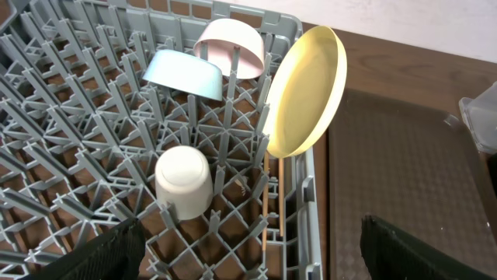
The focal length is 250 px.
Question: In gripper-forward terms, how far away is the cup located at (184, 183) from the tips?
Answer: Around 14.6cm to go.

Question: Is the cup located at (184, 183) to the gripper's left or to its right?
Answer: It's left for the cup located at (184, 183).

